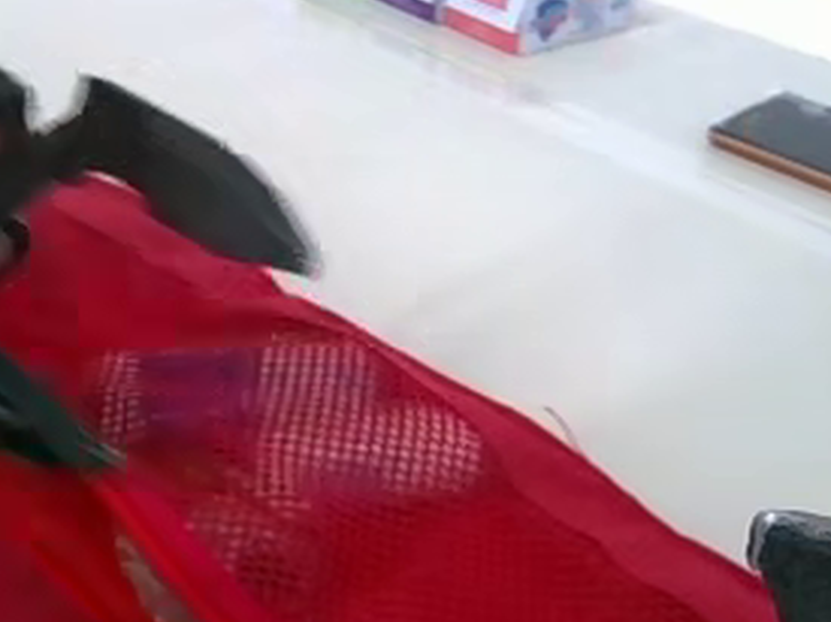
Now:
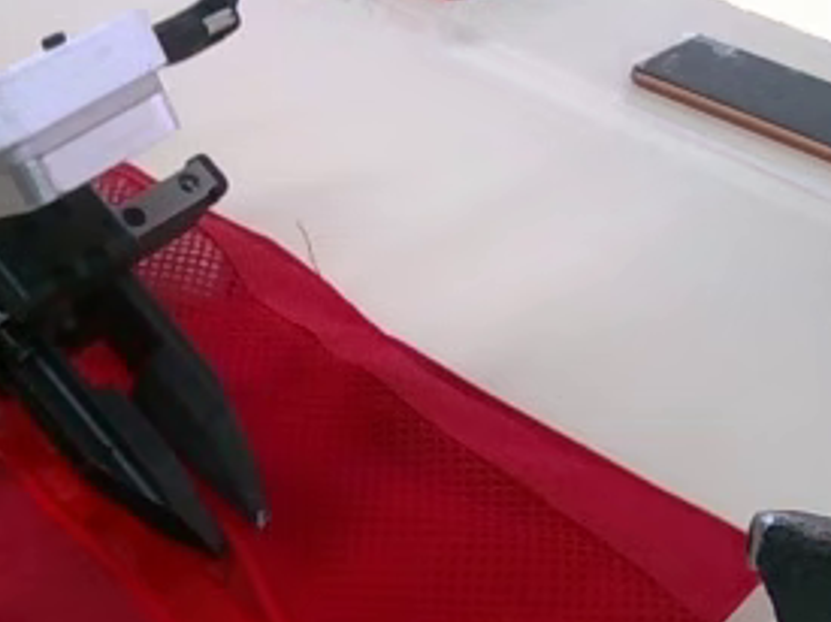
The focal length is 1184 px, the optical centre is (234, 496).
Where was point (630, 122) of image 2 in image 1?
[708, 187]
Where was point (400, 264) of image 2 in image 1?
[451, 347]
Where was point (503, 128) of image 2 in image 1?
[570, 195]
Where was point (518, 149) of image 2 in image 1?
[585, 218]
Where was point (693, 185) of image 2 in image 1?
[778, 257]
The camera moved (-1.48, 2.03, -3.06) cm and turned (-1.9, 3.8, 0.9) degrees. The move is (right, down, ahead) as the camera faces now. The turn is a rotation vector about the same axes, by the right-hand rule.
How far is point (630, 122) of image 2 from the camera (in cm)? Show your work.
Match in image 1: (708, 187)
Lens distortion: small
Corrected for the turn = (708, 187) rotated by (1.9, -3.8, -0.9) degrees = (618, 146)
Disparity in y = 146 − 122 = 24 px
Pixels from centre = 146 − 496 = -350 px
Depth = (focal length × move down − pixels from centre × move ahead) ÷ disparity = (1184 × 2.03 − (-350) × (-3.06)) ÷ 24 = (2403.52 − 1071) ÷ 24 = 1332.52 ÷ 24 = 55.5 cm
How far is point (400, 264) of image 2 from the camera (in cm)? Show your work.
Match in image 1: (451, 347)
Lens distortion: small
Corrected for the turn = (451, 347) rotated by (1.9, -3.8, -0.9) degrees = (369, 306)
Disparity in y = 306 − 264 = 42 px
Pixels from centre = 306 − 496 = -190 px
Depth = (focal length × move down − pixels from centre × move ahead) ÷ disparity = (1184 × 2.03 − (-190) × (-3.06)) ÷ 42 = (2403.52 − 581.4) ÷ 42 = 1822.12 ÷ 42 = 43.4 cm
